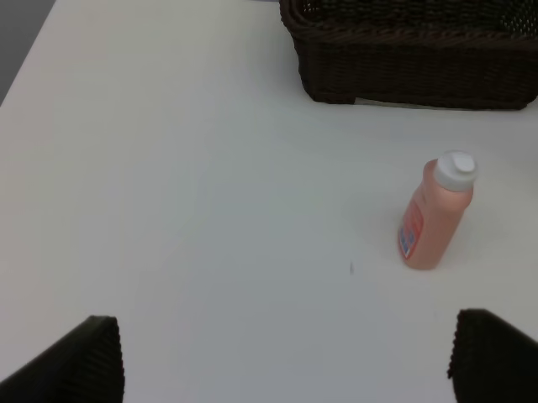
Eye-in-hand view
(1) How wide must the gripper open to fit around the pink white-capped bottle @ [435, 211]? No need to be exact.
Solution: 39mm
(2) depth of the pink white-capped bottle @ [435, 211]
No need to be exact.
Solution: Approximately 351mm.
